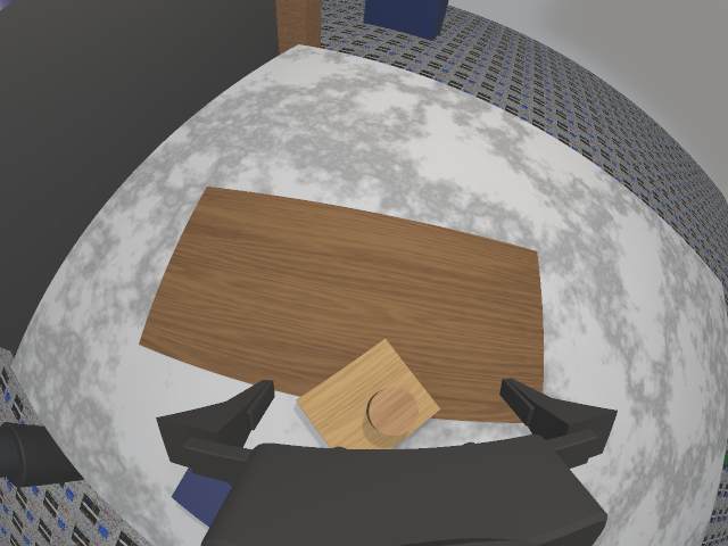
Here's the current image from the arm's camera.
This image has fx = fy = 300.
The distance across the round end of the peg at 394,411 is 4.0 cm.
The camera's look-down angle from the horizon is 65°.
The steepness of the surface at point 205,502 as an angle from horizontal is 0°.
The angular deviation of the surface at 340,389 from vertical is 90°.
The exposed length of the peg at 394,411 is 2.0 cm.
